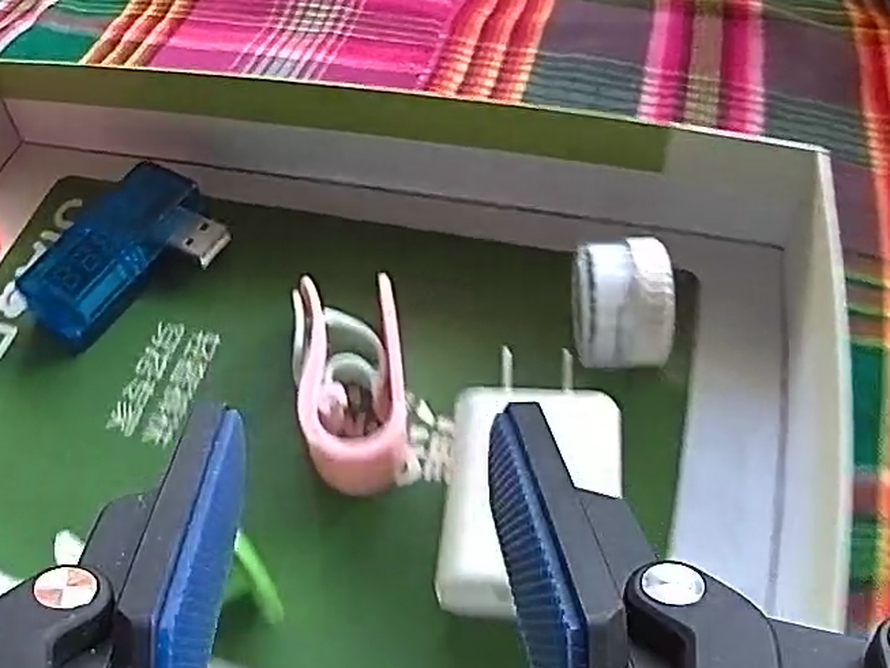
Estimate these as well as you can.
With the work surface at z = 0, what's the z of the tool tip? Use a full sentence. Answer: The tool tip's height over the work surface is 4.6 cm.
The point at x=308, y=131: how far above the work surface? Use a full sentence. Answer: The point at x=308, y=131 is 2.1 cm above the work surface.
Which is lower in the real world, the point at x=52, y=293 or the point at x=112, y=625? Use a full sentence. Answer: Of the point at x=52, y=293 and the point at x=112, y=625, the point at x=52, y=293 is lower.
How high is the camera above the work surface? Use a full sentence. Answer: The lens's height over the work surface is 16.4 cm.
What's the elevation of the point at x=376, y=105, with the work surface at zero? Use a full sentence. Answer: Measured up from the work surface, the point at x=376, y=105 is at 3.2 cm.
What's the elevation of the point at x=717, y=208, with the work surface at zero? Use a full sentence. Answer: Measured up from the work surface, the point at x=717, y=208 is at 1.6 cm.
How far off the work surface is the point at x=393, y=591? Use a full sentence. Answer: Measured up from the work surface, the point at x=393, y=591 is at 0.0 cm.
